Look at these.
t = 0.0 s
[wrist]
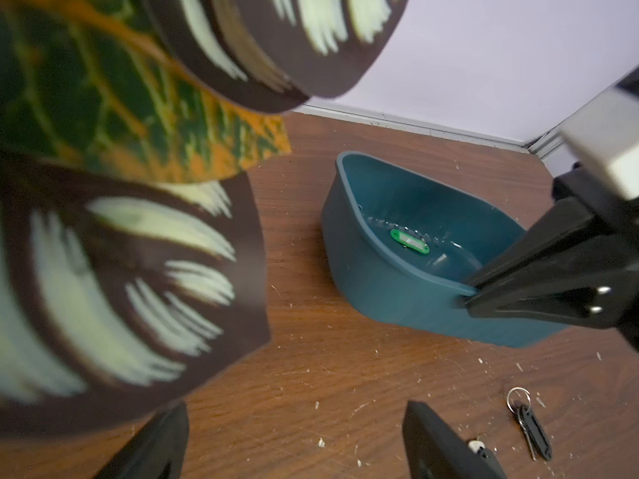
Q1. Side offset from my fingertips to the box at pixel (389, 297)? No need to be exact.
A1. Right by 7 cm.

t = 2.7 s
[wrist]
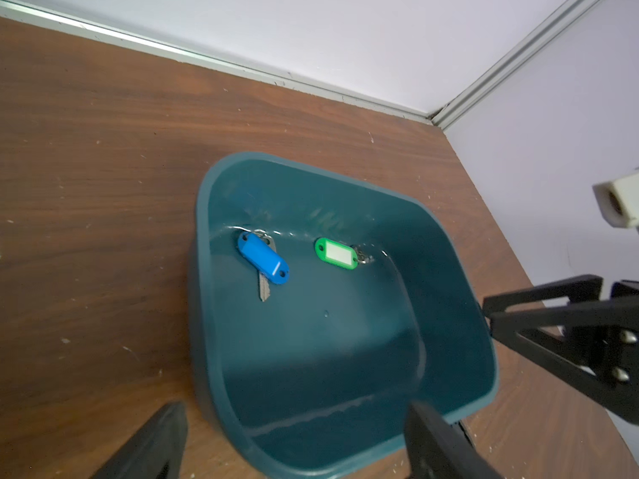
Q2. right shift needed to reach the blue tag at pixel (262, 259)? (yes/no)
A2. No.

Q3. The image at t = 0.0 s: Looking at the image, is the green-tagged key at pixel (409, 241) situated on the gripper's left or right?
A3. Right.

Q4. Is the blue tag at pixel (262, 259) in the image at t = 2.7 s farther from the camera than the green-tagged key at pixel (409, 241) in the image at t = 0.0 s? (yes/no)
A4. No.

